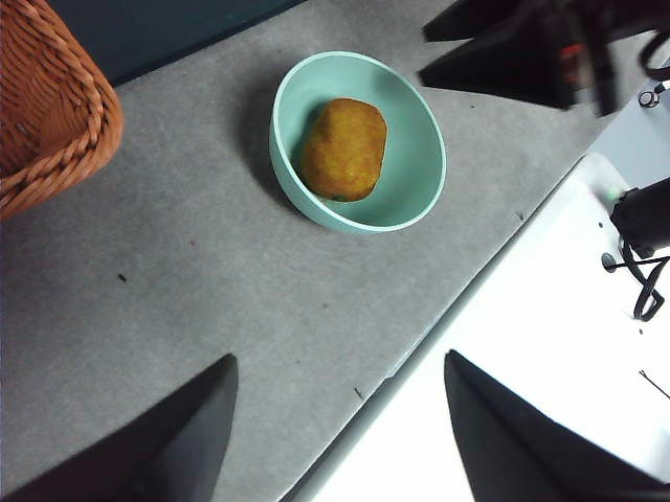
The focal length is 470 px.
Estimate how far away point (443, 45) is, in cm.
43.2
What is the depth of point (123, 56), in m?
0.295
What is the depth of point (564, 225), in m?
0.435
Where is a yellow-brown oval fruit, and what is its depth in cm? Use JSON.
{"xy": [342, 156], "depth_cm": 30.0}
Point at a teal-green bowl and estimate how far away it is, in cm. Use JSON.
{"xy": [410, 183], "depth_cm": 33.0}
